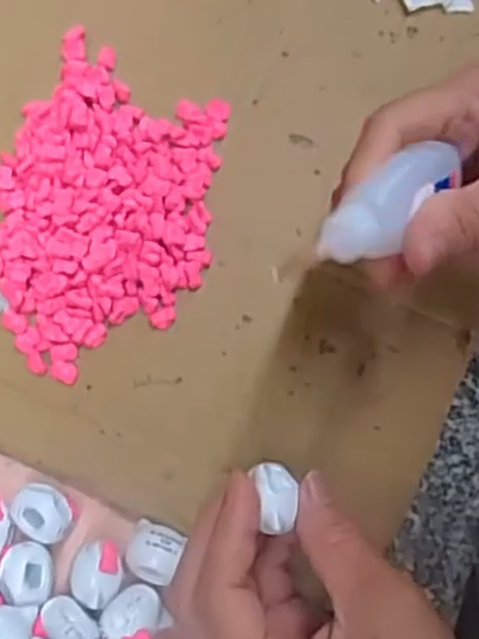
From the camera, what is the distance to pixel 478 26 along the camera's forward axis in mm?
401

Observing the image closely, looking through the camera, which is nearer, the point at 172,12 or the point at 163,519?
the point at 163,519

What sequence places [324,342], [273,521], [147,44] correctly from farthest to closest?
1. [147,44]
2. [324,342]
3. [273,521]

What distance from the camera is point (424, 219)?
0.867 ft

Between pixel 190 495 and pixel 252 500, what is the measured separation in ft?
0.164

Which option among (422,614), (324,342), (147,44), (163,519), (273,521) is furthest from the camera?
(147,44)

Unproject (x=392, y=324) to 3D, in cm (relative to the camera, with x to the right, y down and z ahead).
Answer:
(6.7, 0.3, 34.2)

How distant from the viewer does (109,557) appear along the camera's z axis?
289 millimetres

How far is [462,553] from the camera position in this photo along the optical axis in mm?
320

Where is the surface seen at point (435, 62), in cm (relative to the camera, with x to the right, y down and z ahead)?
(9.6, -12.6, 39.0)

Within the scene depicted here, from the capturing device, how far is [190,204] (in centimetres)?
35.0

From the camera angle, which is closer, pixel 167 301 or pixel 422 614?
pixel 422 614

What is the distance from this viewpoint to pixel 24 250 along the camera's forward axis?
0.327m

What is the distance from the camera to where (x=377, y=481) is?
0.323 m

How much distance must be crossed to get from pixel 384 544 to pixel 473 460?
0.176 feet

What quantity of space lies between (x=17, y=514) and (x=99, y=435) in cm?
4.6

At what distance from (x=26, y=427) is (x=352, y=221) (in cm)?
15.9

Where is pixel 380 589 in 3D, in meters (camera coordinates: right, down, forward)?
(0.046, 0.088, 0.249)

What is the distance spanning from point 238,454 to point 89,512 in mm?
67

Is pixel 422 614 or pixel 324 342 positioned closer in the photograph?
pixel 422 614

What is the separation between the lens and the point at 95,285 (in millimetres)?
328

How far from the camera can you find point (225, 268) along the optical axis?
1.140 feet

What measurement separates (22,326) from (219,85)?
0.153 m
